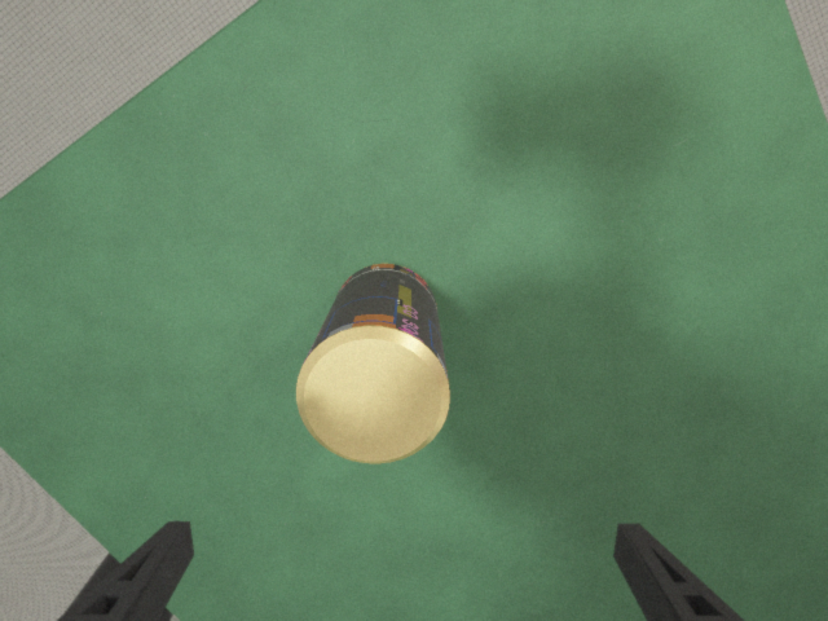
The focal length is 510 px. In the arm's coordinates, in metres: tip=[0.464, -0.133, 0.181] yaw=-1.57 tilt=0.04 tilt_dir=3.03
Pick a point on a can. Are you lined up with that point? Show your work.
Can: at (377, 369)
Going straight down, the gripper lands at: (408, 364)
Offset right in the picture: about -0.013 m
Offset up in the picture: about -0.002 m
Picture right, in the arm's axes = (cos(yaw), sin(yaw)) = (cos(-1.57), sin(-1.57)) = (0.001, -1.000)
Picture up, in the arm's axes = (-sin(yaw), cos(yaw)) = (1.000, 0.001)
Move = offset right * picture right + offset up * picture up = -0.013 * (0.001, -1.000) + (-0.002) * (1.000, 0.001) = (-0.002, 0.013) m
Goal = tip + move = (0.464, -0.133) + (-0.002, 0.013) = (0.462, -0.120) m
Distance to move = sqrt((-0.002)^2 + 0.013^2) = 0.013 m
Lined up (within 0.02 m)? 0.013 < 0.02, so yes
